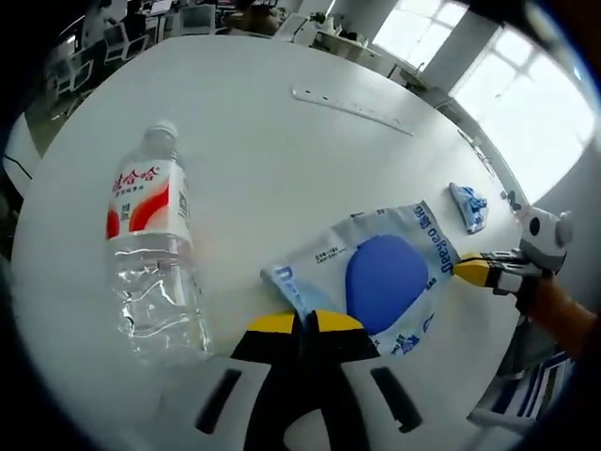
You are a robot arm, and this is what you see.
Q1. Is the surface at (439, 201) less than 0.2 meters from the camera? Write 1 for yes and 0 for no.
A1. 0

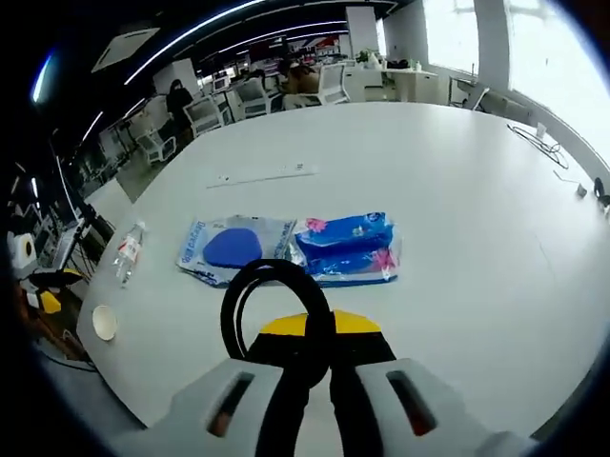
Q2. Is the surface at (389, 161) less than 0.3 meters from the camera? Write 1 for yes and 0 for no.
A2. 0

